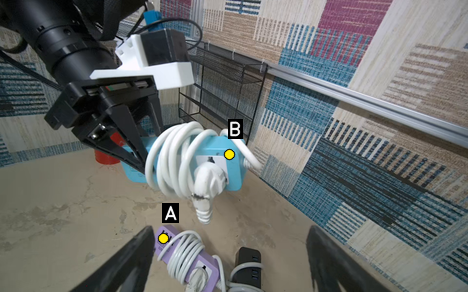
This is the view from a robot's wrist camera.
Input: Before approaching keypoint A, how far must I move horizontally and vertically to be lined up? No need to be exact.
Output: 147 mm left and 238 mm down
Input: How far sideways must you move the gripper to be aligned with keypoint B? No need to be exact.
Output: 3 mm left
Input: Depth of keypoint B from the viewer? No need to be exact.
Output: Around 165 mm
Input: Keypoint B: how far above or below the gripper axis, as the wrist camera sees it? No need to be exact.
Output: 6 mm up
